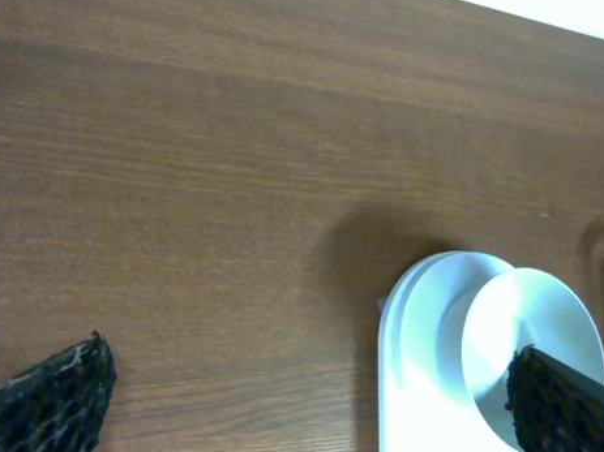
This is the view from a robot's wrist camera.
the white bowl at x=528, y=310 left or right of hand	right
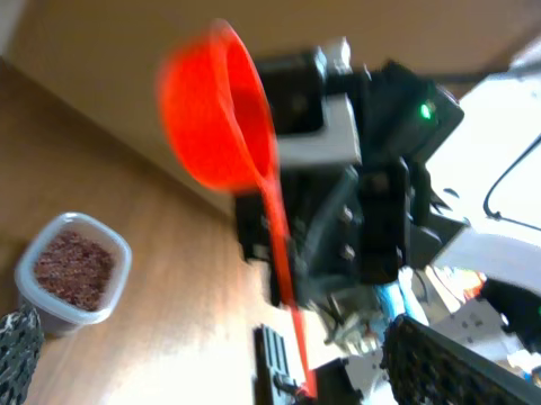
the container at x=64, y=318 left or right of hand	left
